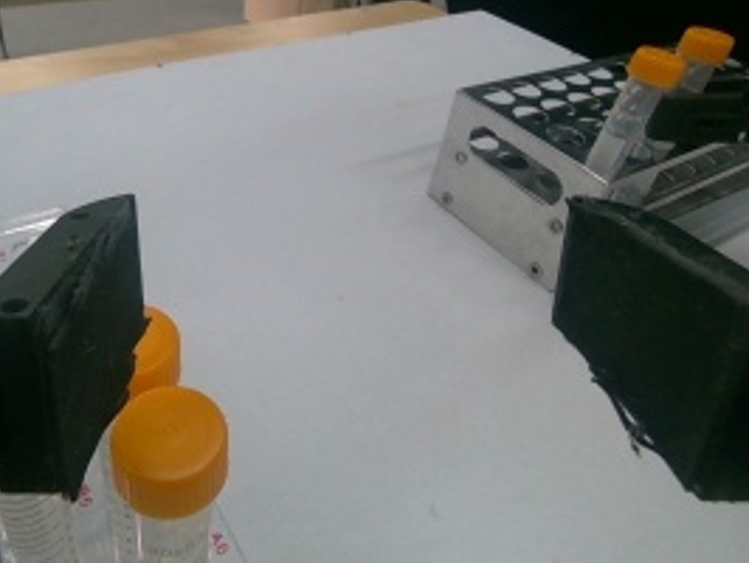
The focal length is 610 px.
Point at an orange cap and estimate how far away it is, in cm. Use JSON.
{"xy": [170, 443], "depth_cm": 10.6}
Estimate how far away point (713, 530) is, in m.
0.23
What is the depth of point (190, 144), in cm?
41.1
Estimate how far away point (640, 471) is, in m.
0.25
